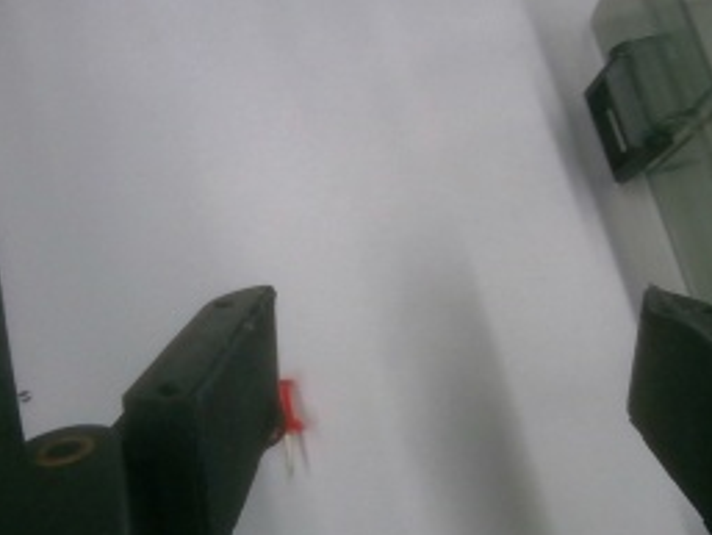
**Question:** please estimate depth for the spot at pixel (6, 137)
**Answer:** 0.171 m

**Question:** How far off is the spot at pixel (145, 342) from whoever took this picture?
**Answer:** 0.157 m

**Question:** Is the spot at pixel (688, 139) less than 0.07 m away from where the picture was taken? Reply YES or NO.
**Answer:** NO

